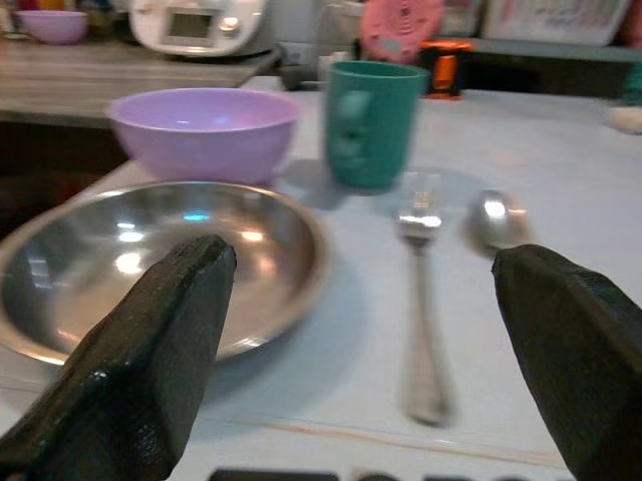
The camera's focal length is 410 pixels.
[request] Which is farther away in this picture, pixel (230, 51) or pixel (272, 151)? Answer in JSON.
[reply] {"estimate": "pixel (230, 51)"}
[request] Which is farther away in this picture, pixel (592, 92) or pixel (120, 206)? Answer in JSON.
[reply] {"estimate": "pixel (592, 92)"}
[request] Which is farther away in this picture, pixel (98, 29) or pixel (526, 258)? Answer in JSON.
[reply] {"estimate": "pixel (98, 29)"}
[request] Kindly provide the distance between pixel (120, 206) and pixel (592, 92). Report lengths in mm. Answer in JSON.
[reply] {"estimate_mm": 910}
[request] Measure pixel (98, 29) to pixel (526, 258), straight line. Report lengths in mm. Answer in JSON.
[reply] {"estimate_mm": 1245}
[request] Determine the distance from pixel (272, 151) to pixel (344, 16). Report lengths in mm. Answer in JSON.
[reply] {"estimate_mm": 665}
